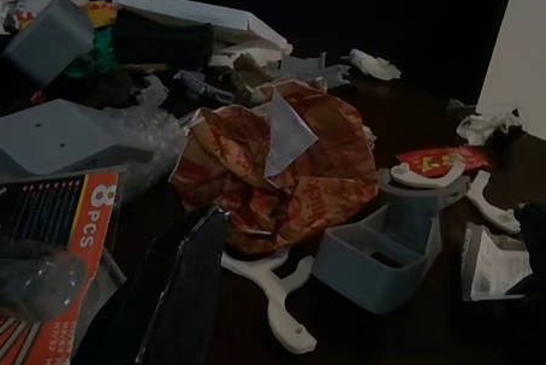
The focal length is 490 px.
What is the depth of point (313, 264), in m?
0.281
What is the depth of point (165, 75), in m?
0.506
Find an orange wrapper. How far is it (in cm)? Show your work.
Pixel: (327, 184)
Edge pixels: (181, 197), (366, 140)
Apparent size = sqrt((366 - 181)**2 + (197 - 140)**2) = 194 px
Physical size ~ 12.7 cm
Distance = focal length * physical size / apparent size = 490 * 12.7 / 194 = 32.1 cm
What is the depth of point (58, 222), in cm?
23.1
